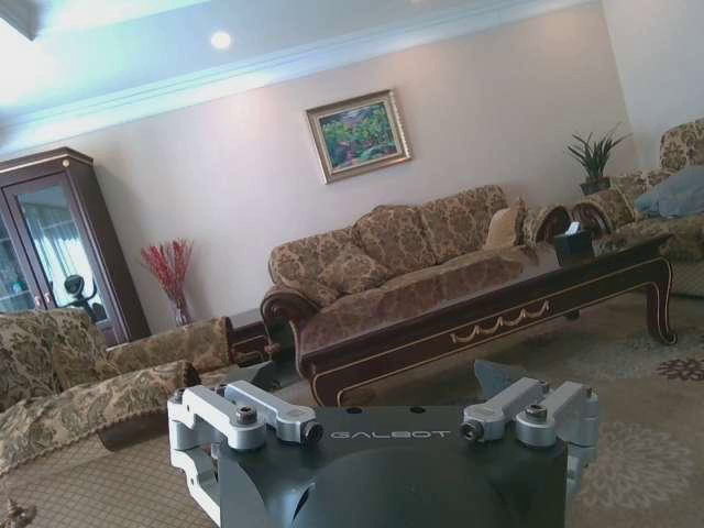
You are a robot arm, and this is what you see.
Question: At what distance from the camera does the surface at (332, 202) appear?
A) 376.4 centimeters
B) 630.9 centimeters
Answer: A)

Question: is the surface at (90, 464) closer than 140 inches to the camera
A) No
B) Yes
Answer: B)

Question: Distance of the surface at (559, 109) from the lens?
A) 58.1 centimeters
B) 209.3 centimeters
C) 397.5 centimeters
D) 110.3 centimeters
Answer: C)

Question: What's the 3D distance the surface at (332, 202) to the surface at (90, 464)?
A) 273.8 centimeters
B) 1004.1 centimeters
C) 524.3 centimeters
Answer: A)

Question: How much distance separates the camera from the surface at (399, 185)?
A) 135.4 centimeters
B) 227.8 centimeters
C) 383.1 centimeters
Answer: C)

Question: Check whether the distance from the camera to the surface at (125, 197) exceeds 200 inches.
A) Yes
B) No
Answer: B)

